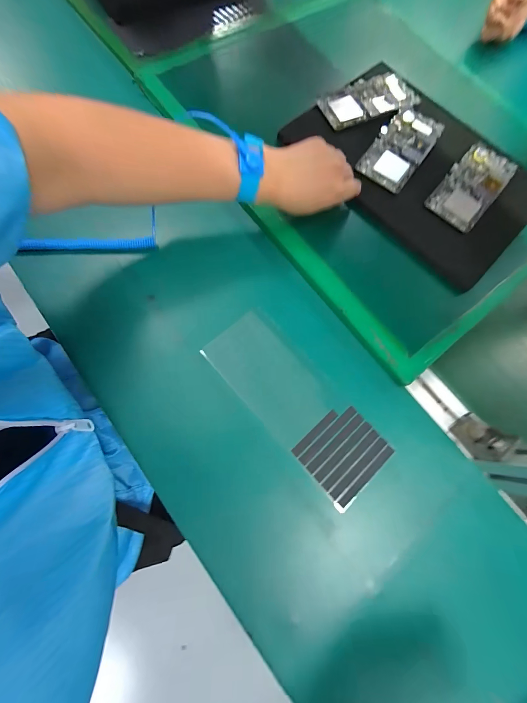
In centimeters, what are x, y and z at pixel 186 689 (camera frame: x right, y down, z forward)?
(-19.3, 85.0, 70.2)

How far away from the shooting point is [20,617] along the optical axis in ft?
0.533

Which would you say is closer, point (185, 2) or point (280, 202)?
point (280, 202)

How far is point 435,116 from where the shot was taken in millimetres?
443

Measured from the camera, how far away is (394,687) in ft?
0.896

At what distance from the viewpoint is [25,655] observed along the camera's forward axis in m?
0.155

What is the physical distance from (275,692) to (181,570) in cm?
42.2

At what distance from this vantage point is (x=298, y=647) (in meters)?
0.280

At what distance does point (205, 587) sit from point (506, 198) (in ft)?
4.015

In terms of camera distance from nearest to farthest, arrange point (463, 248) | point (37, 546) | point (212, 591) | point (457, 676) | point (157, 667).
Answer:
point (37, 546) → point (457, 676) → point (463, 248) → point (157, 667) → point (212, 591)

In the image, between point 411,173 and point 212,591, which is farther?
point 212,591

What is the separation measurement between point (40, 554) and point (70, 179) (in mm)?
306

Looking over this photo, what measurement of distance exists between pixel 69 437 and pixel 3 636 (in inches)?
4.52

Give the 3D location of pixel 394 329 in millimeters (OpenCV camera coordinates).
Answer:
(164, -27, 361)

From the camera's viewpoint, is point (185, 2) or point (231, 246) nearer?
point (231, 246)

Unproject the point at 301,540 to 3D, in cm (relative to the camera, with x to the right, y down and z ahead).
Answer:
(4.2, 20.7, 31.1)

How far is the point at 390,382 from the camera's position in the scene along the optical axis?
34.6 cm

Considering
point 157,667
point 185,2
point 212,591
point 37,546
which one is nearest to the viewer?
point 37,546

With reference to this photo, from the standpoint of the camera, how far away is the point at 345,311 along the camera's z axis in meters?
0.362

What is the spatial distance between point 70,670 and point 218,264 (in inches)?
15.01

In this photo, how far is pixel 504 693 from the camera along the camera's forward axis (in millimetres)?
272

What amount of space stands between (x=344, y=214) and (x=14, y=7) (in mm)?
907

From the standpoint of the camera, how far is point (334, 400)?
341 millimetres
